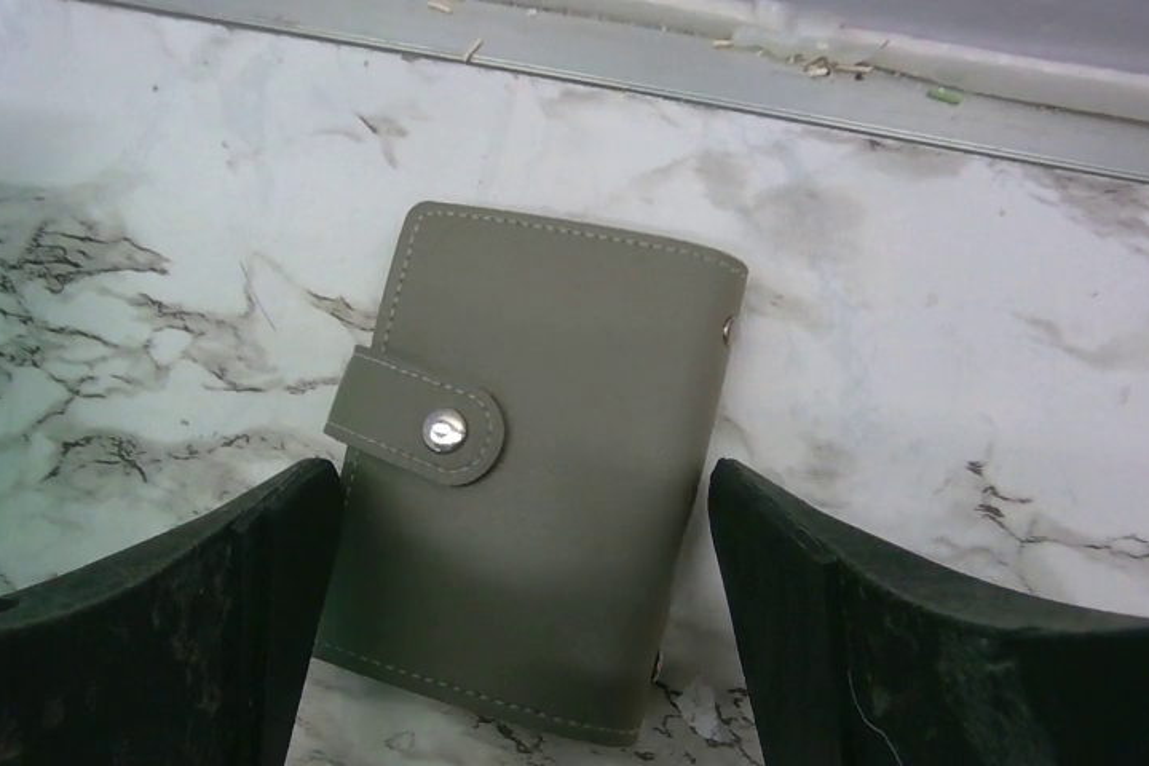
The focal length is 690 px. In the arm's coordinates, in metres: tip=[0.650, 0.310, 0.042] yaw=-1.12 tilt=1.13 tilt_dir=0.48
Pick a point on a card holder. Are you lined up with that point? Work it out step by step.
Card holder: pixel (535, 477)
Spot straight below the gripper: (522, 474)
Error right in the picture ~ 0.003 m
Error up in the picture ~ -0.001 m
Picture right, in the arm's axes = (cos(yaw), sin(yaw)) = (cos(-1.12), sin(-1.12)) = (0.436, -0.900)
Picture up, in the arm's axes = (-sin(yaw), cos(yaw)) = (0.900, 0.436)
Move = error right * picture right + error up * picture up = 0.003 * (0.436, -0.900) + (-0.001) * (0.900, 0.436) = (0.000, -0.003) m
Target = tip + move = (0.650, 0.310) + (0.000, -0.003) = (0.650, 0.307) m
Length of the move = sqrt(0.000**2 + (-0.003)**2) = 0.003 m
Lined up (within 0.02 m)? 0.003 < 0.02, so yes
